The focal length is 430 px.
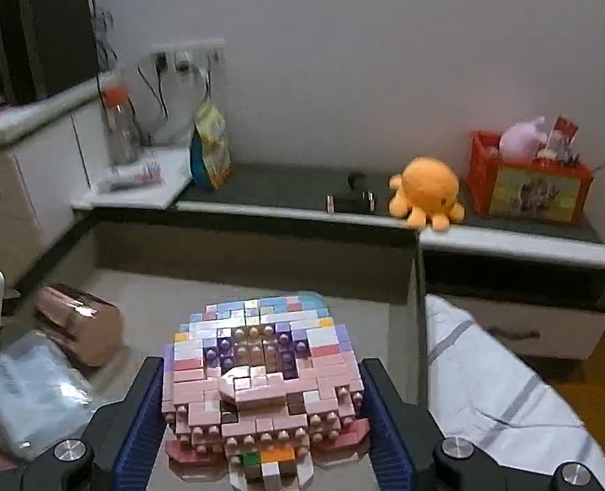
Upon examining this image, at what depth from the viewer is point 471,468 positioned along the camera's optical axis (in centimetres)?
6.9

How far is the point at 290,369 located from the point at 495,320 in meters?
1.014

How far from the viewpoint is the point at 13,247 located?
98.0 centimetres

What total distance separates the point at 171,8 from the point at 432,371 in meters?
1.214

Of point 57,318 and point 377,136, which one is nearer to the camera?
point 57,318

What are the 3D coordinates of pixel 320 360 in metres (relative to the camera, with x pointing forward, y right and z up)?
(0.103, 0.005, -0.028)

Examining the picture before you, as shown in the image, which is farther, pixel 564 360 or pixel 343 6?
pixel 564 360

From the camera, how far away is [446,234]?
0.955 metres

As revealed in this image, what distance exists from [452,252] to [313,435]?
35.82 inches

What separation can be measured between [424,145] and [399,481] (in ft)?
3.955

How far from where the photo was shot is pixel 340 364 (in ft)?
0.338

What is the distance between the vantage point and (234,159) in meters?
1.314

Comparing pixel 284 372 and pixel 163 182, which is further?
pixel 163 182

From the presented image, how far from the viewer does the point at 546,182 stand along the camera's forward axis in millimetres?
954

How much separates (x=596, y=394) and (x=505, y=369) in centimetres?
108.4

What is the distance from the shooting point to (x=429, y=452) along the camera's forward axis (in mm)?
75

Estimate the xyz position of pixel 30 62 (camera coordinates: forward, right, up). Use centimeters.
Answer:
(88.6, -69.9, 49.5)

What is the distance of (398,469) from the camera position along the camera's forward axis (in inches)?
2.95

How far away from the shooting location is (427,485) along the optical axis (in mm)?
68

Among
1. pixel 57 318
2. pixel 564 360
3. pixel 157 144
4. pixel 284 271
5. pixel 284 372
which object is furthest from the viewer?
pixel 157 144

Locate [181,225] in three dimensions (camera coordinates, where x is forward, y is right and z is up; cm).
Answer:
(33.3, -9.6, 1.7)

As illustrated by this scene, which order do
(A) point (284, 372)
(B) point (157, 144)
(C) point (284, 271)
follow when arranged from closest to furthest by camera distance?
(A) point (284, 372) → (C) point (284, 271) → (B) point (157, 144)

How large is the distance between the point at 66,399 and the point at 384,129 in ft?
3.690
